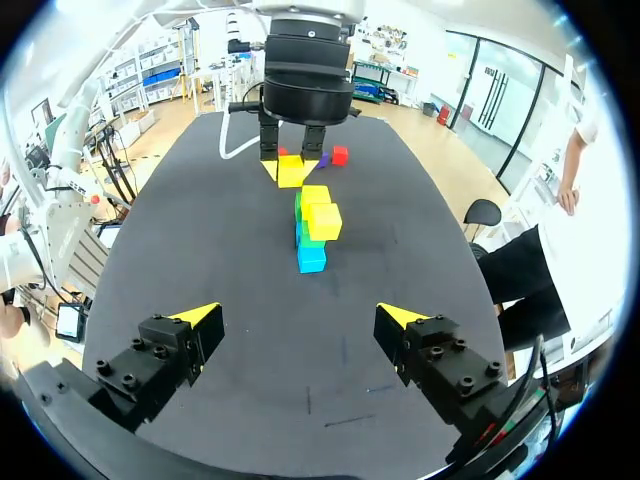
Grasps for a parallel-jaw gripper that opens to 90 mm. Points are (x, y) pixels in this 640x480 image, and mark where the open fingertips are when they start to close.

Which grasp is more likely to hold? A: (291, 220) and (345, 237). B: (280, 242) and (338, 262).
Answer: A

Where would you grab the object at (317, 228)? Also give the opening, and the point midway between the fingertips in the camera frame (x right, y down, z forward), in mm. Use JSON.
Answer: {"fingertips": [[294, 200], [342, 247]], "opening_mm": 89, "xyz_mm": [13, -13, 253]}

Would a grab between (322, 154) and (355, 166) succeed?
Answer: Yes

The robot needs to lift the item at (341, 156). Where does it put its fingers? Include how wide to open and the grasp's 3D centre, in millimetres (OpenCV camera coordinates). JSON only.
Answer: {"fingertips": [[327, 157], [350, 160]], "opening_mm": 51, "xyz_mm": [71, -161, 437]}

